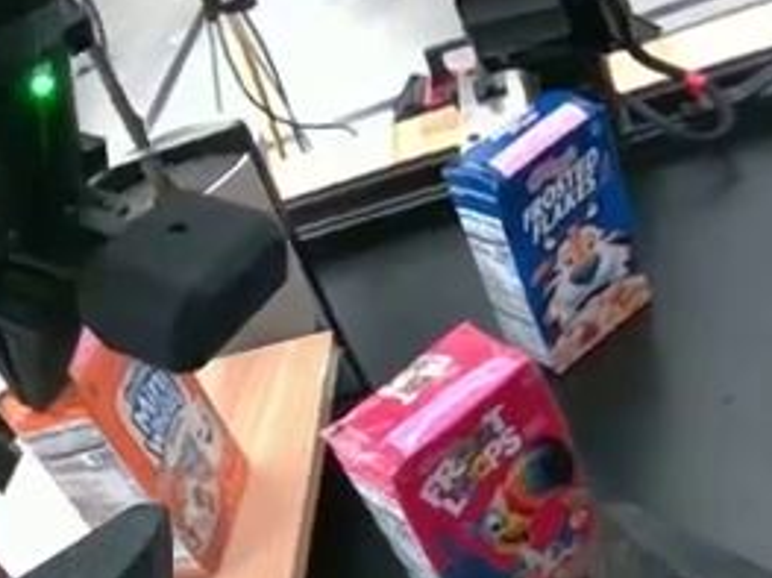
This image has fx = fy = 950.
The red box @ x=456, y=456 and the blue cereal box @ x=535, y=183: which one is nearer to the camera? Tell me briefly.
That would be the red box.
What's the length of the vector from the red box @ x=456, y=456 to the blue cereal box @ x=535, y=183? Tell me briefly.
It comes to 17.0 cm.
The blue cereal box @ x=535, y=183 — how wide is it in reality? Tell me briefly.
8.1 cm or so.
